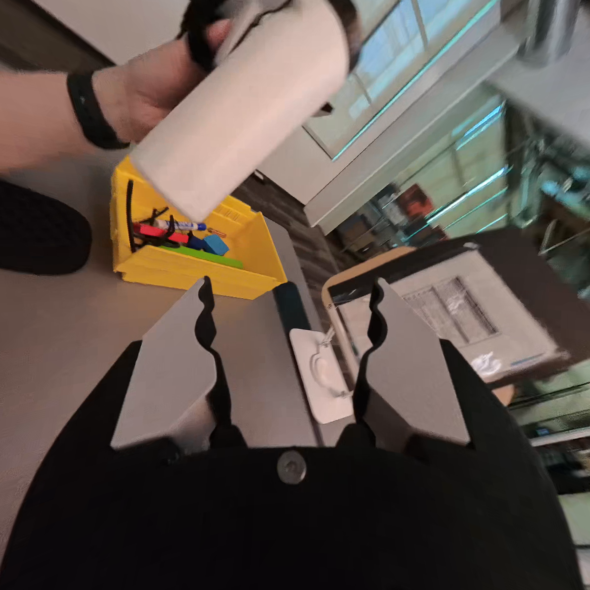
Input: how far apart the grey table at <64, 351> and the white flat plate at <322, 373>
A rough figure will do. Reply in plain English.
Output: That's roughly 48 cm.
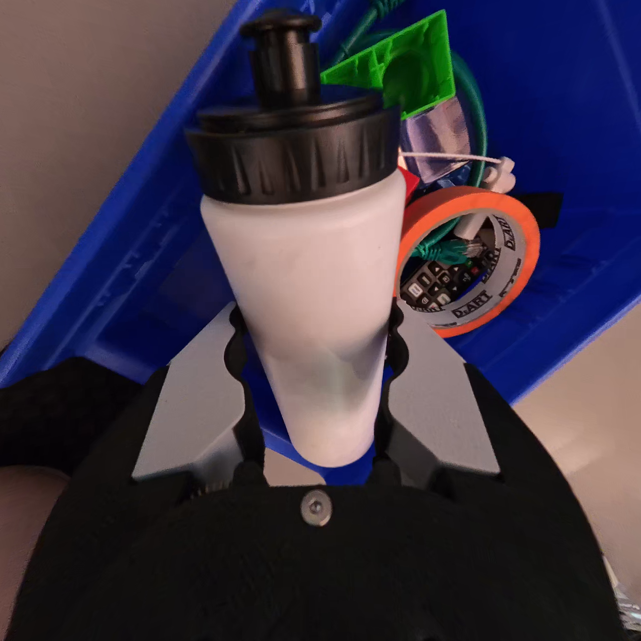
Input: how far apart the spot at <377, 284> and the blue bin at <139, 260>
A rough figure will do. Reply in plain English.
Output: That's roughly 11 cm.
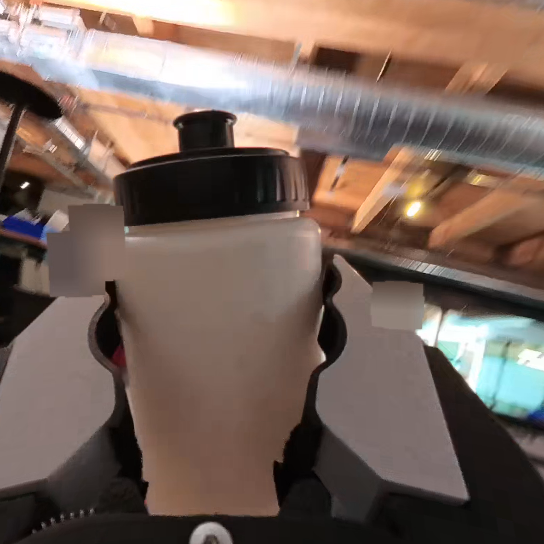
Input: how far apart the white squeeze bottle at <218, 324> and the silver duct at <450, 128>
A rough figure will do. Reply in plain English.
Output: That's roughly 290 cm.
